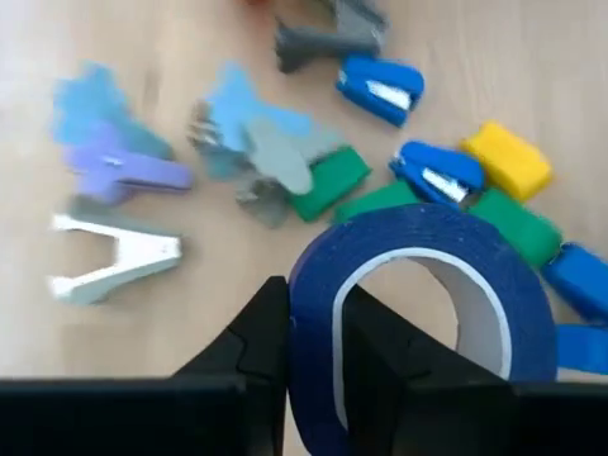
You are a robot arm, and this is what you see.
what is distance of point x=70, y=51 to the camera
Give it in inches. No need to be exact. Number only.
8
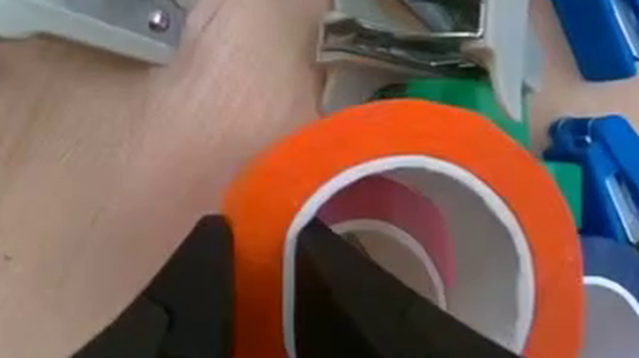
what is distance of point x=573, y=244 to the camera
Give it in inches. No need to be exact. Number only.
5
